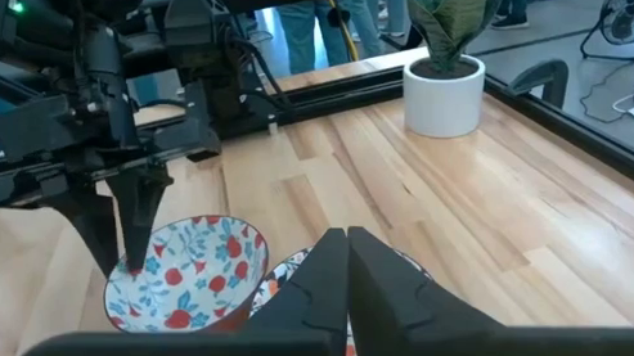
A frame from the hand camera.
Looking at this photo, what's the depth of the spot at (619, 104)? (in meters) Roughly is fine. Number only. 2.27
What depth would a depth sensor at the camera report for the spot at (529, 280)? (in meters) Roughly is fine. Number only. 0.33
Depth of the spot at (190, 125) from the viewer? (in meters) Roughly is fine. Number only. 0.30
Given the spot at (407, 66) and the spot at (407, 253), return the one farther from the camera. spot at (407, 66)
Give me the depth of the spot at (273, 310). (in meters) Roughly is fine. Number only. 0.06
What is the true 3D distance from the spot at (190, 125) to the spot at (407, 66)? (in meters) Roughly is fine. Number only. 0.32
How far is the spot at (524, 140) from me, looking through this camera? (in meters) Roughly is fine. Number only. 0.49
